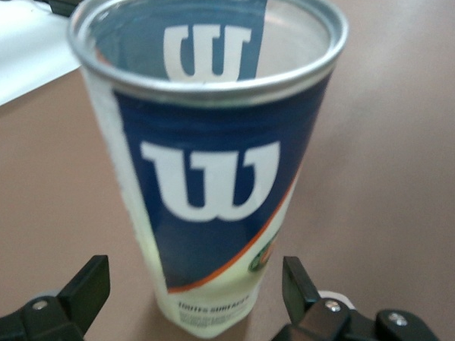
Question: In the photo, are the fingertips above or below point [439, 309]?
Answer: Above

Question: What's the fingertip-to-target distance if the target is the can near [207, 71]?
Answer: About 109 mm

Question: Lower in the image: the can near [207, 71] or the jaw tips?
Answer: The jaw tips

